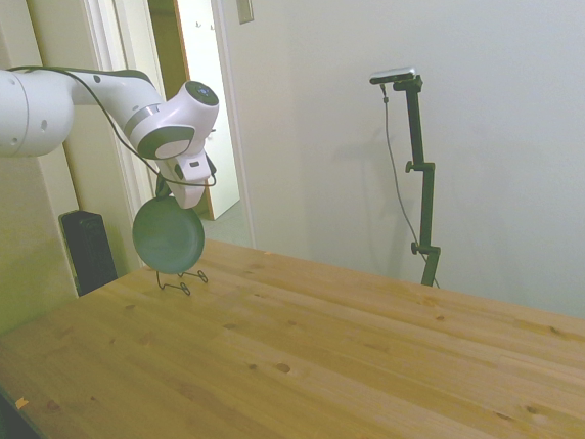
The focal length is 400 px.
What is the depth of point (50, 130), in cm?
51.1
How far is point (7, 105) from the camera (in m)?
0.464
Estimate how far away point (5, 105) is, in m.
0.462
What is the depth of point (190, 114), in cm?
71.4
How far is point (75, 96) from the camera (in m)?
0.645
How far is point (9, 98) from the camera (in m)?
0.466
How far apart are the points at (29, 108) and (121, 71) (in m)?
0.264
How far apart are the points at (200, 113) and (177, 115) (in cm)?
4.3
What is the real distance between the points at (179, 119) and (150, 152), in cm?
7.7
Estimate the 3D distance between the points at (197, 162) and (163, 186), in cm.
14.8
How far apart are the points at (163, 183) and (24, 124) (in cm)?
44.4
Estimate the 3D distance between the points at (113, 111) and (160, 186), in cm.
26.1
